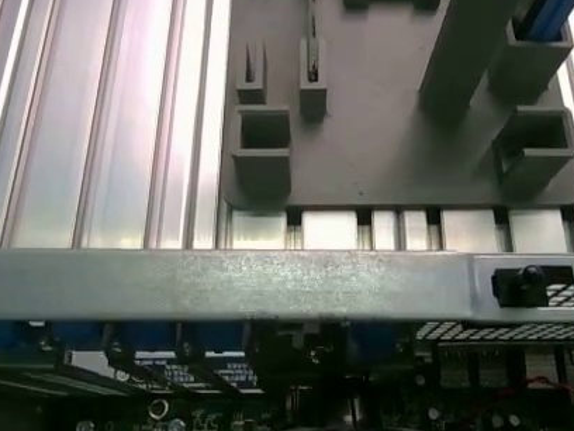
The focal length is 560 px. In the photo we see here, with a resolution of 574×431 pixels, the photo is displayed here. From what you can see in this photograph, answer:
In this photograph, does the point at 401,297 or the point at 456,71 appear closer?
the point at 401,297

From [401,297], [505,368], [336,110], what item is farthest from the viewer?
[336,110]

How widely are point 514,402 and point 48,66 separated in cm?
33.5

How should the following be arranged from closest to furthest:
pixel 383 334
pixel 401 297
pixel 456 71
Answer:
pixel 401 297 < pixel 383 334 < pixel 456 71

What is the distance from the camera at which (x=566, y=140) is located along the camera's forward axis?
0.281m

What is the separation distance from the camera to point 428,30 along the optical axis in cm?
35.8

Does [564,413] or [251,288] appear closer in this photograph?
[251,288]

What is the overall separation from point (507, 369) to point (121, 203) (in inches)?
8.80

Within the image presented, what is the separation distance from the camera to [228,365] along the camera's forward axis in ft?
0.575

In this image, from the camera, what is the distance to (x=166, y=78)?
0.357 m

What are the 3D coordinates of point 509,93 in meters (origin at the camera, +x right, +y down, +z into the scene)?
(0.139, -0.076, 0.338)

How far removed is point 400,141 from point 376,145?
0.015m

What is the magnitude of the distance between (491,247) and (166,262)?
0.229 meters

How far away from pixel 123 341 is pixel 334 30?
0.873 ft

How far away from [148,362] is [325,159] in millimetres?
186

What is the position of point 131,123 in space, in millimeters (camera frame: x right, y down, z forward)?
(-94, -56, 345)

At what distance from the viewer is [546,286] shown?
0.407 feet

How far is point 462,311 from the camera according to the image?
4.80 inches

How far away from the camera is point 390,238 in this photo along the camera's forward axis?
1.020 ft

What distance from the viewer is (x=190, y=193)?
1.066 ft

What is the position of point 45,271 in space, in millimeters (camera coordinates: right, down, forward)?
(-54, 13, 128)

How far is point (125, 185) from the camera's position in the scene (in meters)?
0.328

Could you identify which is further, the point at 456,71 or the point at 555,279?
the point at 456,71
